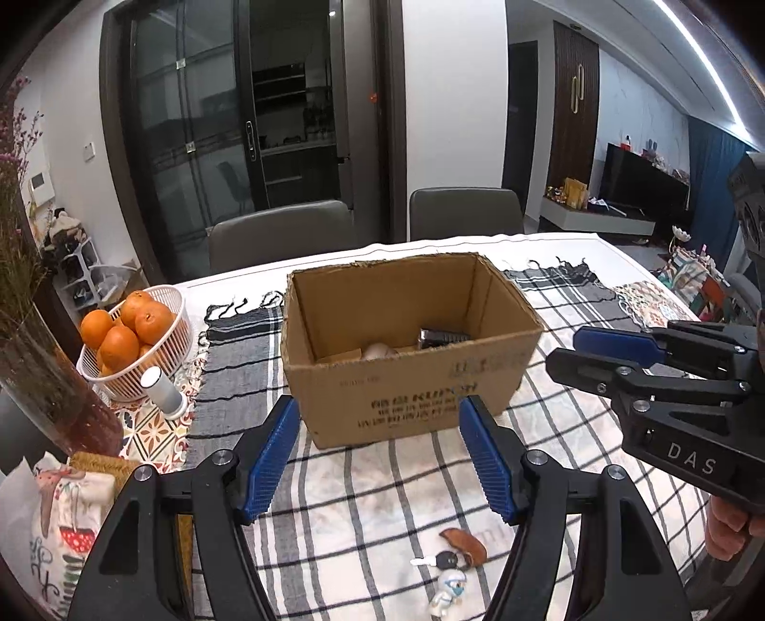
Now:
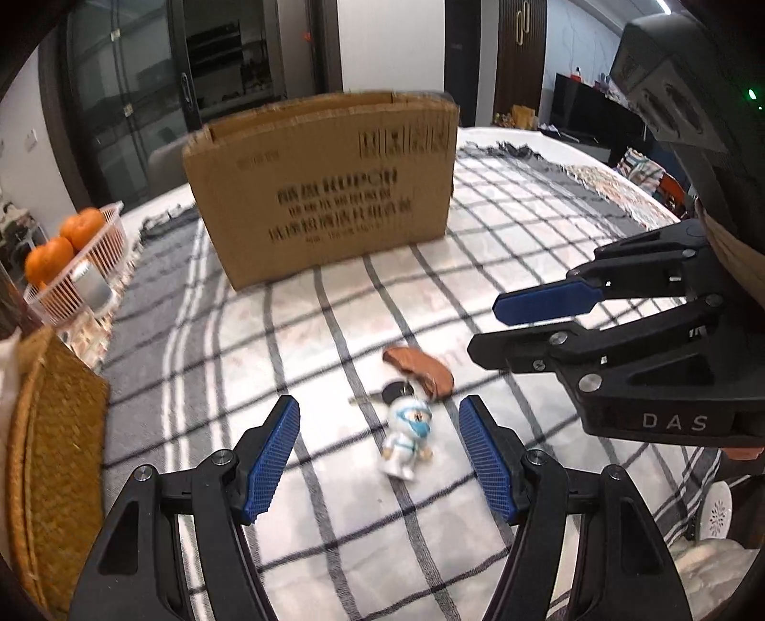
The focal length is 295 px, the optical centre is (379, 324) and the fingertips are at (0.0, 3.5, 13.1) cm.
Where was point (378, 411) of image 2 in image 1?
[431, 571]
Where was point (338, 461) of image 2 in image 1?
[398, 600]
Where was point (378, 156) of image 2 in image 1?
[464, 375]
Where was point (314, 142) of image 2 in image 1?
[414, 371]
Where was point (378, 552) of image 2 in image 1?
out of view
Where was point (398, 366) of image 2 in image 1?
[449, 542]
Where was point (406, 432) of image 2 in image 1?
[448, 592]
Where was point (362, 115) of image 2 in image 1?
[458, 349]
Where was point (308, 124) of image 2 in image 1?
[410, 357]
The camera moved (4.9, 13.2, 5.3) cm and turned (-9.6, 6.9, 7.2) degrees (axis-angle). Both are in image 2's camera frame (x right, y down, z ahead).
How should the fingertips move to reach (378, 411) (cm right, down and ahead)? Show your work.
Same point in image 1: (431, 571)
Lens distortion: too large to triangulate
Depth ≈ 19.1 cm
Right of the camera ≈ 0.0 cm
Down from the camera ≈ 5.8 cm
From the fingertips = (right, down, depth) − fingertips = (0.0, 5.8, 19.1) − (0.0, 3.5, 13.1) = (0.0, 2.3, 6.0) cm
If I closed now, would that point be between the fingertips? no
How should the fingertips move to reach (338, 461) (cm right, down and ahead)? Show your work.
Same point in image 1: (398, 600)
Lens distortion: too large to triangulate
Depth ≈ 17.0 cm
Right of the camera ≈ -2.6 cm
Down from the camera ≈ 8.6 cm
From the fingertips = (right, down, depth) − fingertips = (-2.6, 8.6, 17.0) − (0.0, 3.5, 13.1) = (-2.6, 5.1, 3.9) cm
If I closed now, would that point be between the fingertips? no
